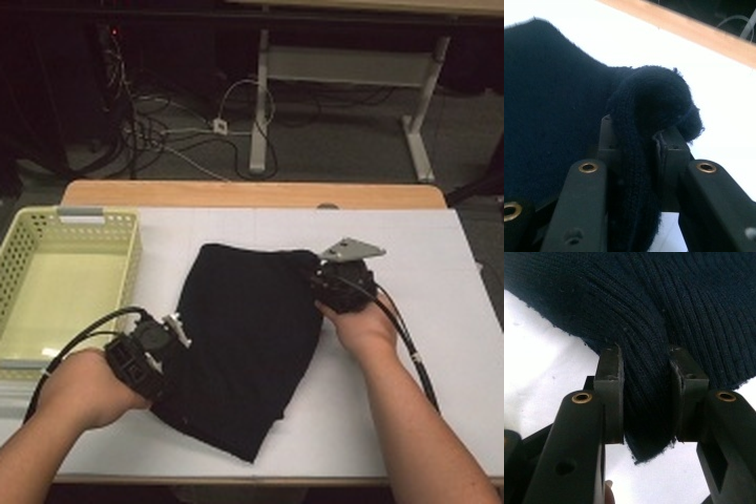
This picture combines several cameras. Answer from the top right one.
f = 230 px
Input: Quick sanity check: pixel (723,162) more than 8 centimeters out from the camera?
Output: yep
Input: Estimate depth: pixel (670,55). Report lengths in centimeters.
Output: 25.8
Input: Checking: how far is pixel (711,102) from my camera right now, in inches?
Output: 8.6
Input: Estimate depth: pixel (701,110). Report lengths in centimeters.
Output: 21.0
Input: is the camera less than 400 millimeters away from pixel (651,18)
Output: yep
